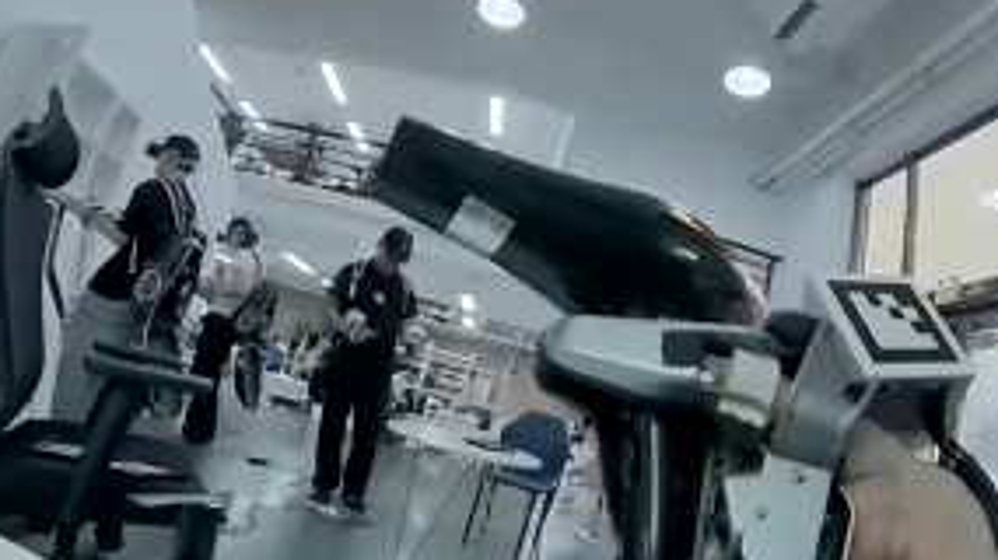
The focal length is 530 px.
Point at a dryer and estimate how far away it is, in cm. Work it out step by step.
Pixel: (544, 222)
Endpoints: (543, 295), (580, 178)
Apparent size = √((580 − 543)² + (295 − 178)²) = 123 px
Real size ≈ 6.1 cm
Distance = focal length × real size / apparent size = 530 × 6.1 / 123 = 26.3 cm
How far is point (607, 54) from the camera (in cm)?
508.7
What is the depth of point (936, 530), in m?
0.180
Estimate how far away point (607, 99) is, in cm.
574.4
